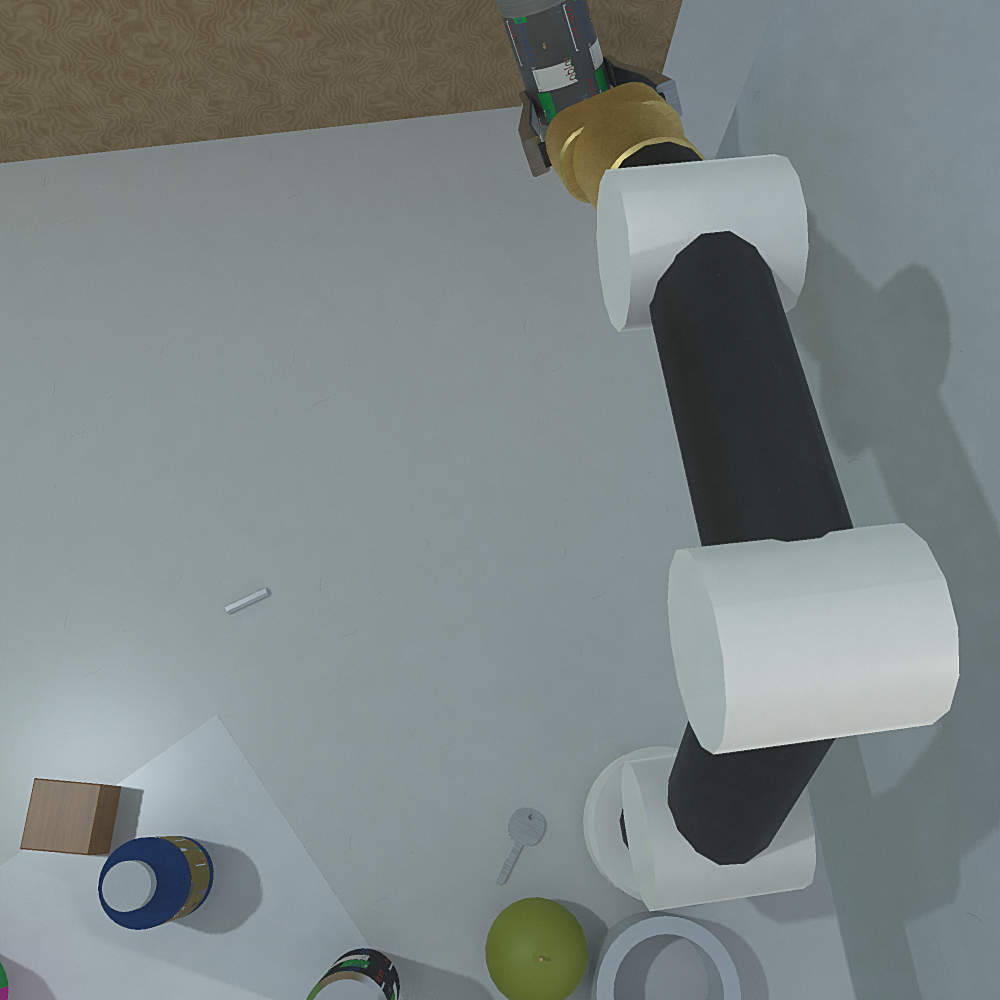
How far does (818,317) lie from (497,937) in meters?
0.578

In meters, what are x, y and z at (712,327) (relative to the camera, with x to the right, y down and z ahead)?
(0.099, -0.080, 0.502)

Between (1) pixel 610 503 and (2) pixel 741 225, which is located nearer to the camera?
(2) pixel 741 225

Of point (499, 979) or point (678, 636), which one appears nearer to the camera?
point (678, 636)

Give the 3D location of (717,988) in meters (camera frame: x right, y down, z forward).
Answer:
(0.152, 0.342, 0.754)

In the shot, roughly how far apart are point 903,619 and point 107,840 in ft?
2.001

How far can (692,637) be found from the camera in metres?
0.442

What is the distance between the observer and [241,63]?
87.8 centimetres

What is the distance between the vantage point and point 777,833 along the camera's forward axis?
0.592 m

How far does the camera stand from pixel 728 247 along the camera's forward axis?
1.732 ft

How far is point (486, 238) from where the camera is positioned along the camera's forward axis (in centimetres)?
94.9

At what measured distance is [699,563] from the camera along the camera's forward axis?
1.382 feet

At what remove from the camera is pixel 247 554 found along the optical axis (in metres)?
0.858

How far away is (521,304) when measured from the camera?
0.932 meters

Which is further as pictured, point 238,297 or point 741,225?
point 238,297

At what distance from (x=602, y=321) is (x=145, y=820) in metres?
0.542

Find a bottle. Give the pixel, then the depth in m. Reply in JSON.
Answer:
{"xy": [555, 53], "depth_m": 0.774}

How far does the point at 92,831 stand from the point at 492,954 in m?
0.289
